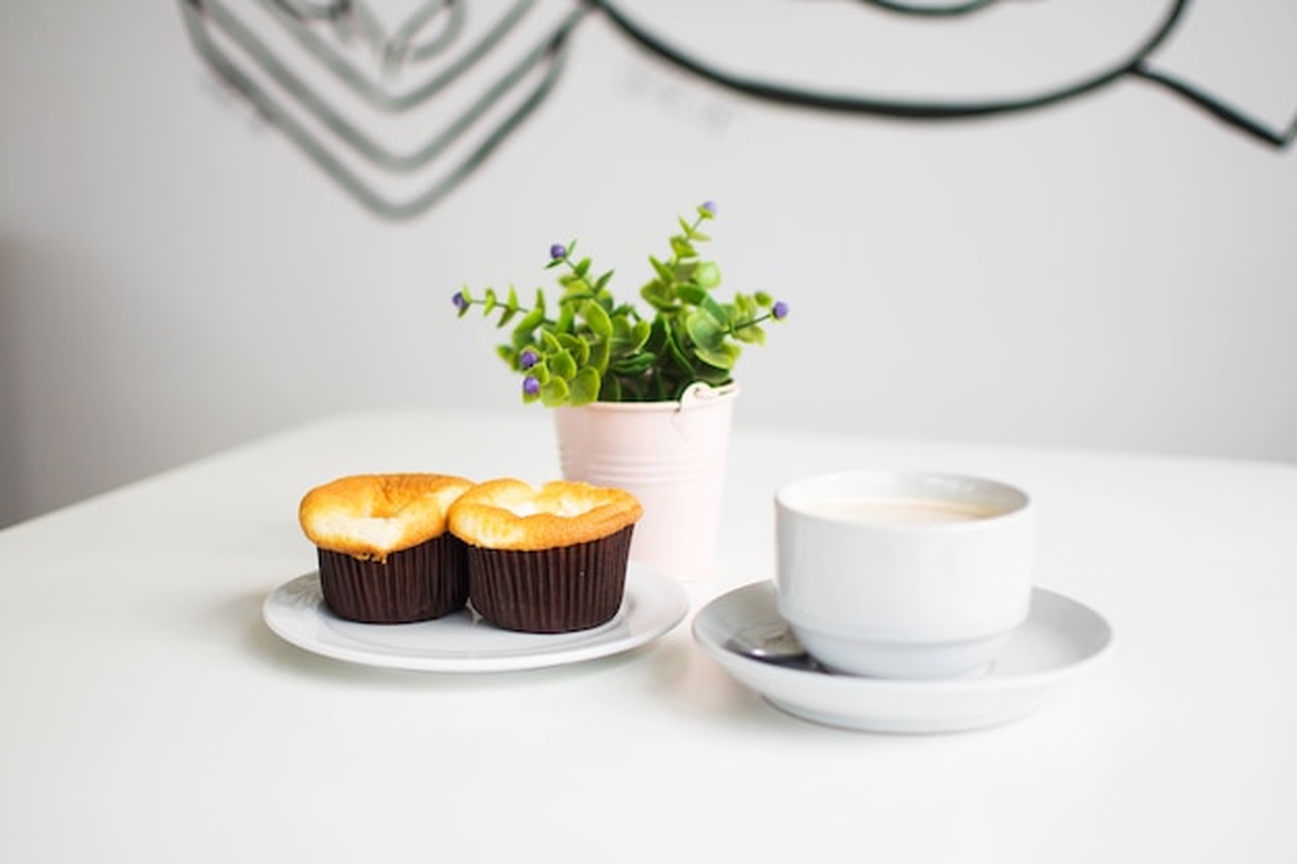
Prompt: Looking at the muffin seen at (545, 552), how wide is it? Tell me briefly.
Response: Best guess: 6.7 centimeters.

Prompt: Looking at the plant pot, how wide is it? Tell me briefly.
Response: Best guess: 8.1 centimeters.

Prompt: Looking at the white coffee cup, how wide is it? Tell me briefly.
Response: Best guess: 8.5 centimeters.

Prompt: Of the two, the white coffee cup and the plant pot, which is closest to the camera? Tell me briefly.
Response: It's the white coffee cup.

